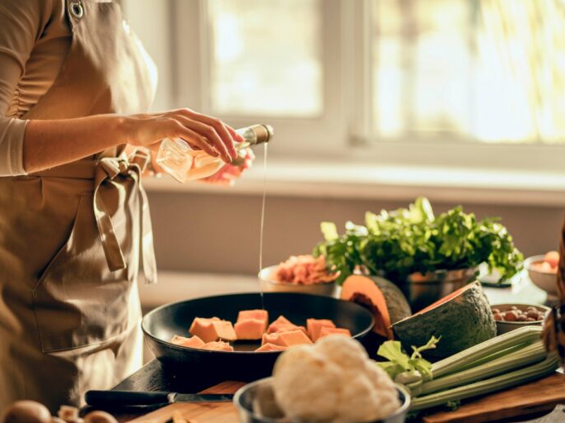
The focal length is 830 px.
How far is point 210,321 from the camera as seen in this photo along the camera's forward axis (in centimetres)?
143

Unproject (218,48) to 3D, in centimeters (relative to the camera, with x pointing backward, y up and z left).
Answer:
(-310, 61, 24)

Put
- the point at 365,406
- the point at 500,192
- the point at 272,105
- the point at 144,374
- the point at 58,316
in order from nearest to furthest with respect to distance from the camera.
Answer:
the point at 365,406
the point at 144,374
the point at 58,316
the point at 500,192
the point at 272,105

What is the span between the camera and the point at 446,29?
289cm

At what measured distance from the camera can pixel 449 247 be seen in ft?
5.21

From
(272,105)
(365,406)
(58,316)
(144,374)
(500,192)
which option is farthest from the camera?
(272,105)

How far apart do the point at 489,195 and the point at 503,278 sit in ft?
2.93

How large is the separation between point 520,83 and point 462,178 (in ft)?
1.44

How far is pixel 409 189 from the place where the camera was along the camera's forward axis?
8.62 ft

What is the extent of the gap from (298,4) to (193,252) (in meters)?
0.96

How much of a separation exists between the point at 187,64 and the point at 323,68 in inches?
20.6

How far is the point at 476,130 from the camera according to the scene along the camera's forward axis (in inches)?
115

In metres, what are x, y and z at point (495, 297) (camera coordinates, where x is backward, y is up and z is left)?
(-1.79, -0.18, -0.46)

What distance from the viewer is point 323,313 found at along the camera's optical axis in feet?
5.04

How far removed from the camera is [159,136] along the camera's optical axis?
1.31 metres

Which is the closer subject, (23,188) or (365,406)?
(365,406)

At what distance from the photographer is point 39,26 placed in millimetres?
1445

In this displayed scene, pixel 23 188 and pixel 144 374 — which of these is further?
pixel 23 188

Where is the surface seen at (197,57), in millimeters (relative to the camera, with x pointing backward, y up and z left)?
(-3082, 576, 318)

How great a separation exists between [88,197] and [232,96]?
1.60 m

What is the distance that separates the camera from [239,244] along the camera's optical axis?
9.38 feet

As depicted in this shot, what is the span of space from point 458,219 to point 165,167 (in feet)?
1.91

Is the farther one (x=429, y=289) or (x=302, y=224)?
(x=302, y=224)
